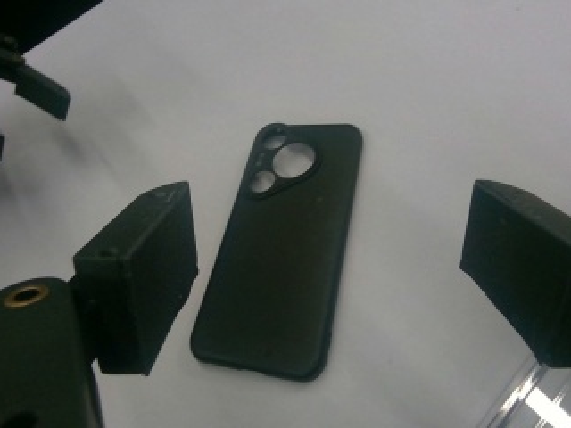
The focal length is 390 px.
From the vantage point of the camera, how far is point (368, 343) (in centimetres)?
19.5

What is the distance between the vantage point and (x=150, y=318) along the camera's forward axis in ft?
0.259

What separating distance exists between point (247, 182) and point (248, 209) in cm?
2.0

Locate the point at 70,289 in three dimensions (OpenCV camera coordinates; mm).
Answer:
(-38, 14, 71)

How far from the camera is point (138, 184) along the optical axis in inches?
11.99

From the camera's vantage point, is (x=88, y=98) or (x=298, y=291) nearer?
(x=298, y=291)

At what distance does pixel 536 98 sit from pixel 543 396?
178mm

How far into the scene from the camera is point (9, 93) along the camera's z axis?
1.456ft

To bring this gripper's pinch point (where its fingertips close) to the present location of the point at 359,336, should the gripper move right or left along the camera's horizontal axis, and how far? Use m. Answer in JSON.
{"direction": "right", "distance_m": 0.024}

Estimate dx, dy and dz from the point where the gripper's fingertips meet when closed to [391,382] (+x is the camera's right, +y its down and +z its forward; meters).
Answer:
(0.037, 0.074, 0.071)

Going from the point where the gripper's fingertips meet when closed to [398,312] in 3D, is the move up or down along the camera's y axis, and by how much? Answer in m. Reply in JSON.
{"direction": "down", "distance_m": 0.045}

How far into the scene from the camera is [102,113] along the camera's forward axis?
1.213ft

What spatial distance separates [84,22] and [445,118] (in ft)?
1.500

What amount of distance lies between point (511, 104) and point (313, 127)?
0.129 metres

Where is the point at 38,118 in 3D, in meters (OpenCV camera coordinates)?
(-0.247, -0.096, 0.398)

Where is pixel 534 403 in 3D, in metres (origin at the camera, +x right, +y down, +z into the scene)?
(0.107, 0.082, 0.160)

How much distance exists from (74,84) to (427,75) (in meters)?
0.352

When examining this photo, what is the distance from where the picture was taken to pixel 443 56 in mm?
281

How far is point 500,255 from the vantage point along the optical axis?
8.8 centimetres

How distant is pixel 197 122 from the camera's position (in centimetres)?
32.2

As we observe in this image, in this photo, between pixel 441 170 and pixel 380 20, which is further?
pixel 380 20

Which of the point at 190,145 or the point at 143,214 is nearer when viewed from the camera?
the point at 143,214

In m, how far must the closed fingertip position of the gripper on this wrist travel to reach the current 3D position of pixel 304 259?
0.108

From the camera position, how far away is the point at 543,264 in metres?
0.076

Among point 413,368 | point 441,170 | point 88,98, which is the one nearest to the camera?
point 413,368

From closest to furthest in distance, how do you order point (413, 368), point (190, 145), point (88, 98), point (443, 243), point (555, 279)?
point (555, 279) → point (413, 368) → point (443, 243) → point (190, 145) → point (88, 98)

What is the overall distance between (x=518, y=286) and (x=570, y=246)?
0.017 meters
